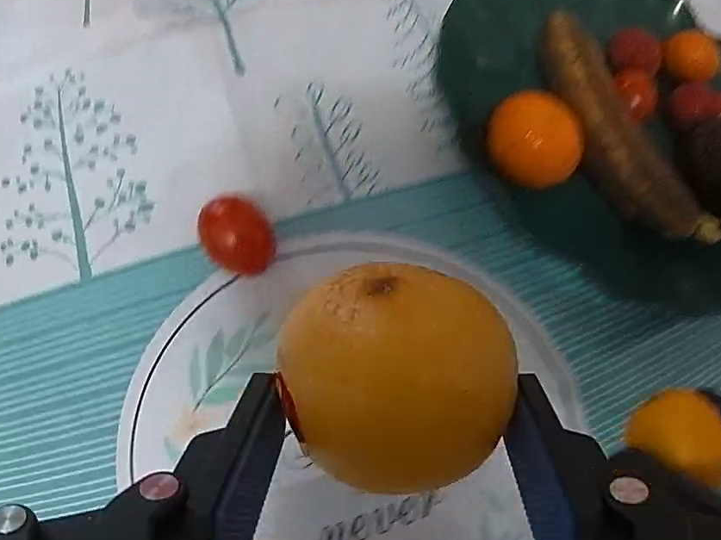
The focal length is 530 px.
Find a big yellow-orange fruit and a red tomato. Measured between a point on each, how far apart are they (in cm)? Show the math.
Big yellow-orange fruit: at (396, 360), depth ≈ 9.5 cm
Red tomato: at (233, 227), depth ≈ 20.2 cm
Offset across the image ≈ 6.8 cm
Depth offset = 20.2 - 9.5 = 10.7 cm
Distance = √(offset across the image² + depth offset²) = √(6.8² + 10.7²) = 12.7 cm
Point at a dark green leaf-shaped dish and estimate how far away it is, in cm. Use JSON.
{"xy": [492, 29], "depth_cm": 27.2}
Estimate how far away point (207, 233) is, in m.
0.201
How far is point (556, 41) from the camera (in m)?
0.256
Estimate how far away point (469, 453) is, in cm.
10.0
